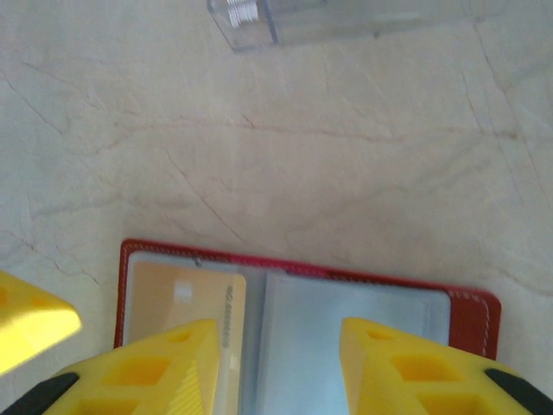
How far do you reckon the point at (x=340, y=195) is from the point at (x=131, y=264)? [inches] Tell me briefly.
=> Going straight from the point at (x=340, y=195) to the point at (x=131, y=264) covers 4.2 in.
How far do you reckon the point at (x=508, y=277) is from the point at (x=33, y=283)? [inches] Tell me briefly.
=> Going straight from the point at (x=508, y=277) to the point at (x=33, y=283) covers 9.1 in.
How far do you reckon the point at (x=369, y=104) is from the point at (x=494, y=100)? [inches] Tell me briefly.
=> Going straight from the point at (x=369, y=104) to the point at (x=494, y=100) covers 1.7 in.
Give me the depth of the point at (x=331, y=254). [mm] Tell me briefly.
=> The distance from the camera to the point at (x=331, y=254) is 135 mm.
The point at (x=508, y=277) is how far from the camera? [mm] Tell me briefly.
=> In this image, the depth of the point at (x=508, y=277) is roughly 114 mm.
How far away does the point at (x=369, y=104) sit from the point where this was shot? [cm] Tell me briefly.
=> The camera sees the point at (x=369, y=104) at a depth of 13.1 cm.
